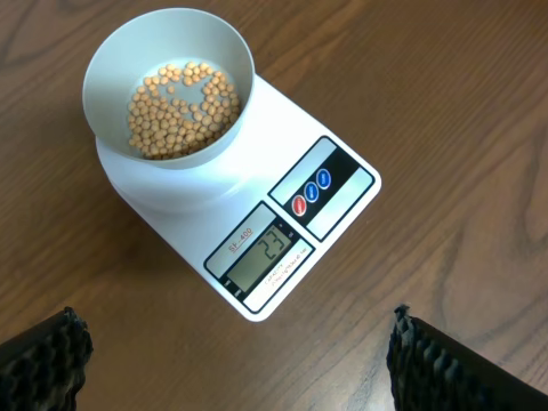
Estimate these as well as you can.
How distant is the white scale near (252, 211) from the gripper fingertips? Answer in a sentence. From the fingertips, the distance to the white scale comes to 8 inches.
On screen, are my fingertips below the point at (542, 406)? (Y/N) N.
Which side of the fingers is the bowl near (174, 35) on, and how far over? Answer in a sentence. To be in line with the bowl, the fingertips should slide 2 inches left.
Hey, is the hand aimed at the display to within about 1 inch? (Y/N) N
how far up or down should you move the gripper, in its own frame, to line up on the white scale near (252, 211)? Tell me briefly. It's 2 inches down.
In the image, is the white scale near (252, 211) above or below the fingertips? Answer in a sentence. In the image, the white scale near (252, 211) is above the fingertips.
